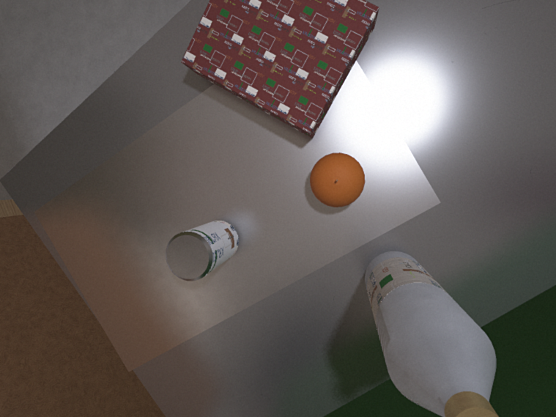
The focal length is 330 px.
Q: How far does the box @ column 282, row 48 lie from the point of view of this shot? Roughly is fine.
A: 18 inches
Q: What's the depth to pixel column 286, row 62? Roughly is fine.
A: 18 inches
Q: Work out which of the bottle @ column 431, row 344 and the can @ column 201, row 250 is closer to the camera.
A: the bottle
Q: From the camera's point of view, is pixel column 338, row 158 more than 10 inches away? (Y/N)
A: Y
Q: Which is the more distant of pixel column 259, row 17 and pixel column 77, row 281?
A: pixel column 77, row 281
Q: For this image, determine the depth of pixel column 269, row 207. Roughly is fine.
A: 21 inches
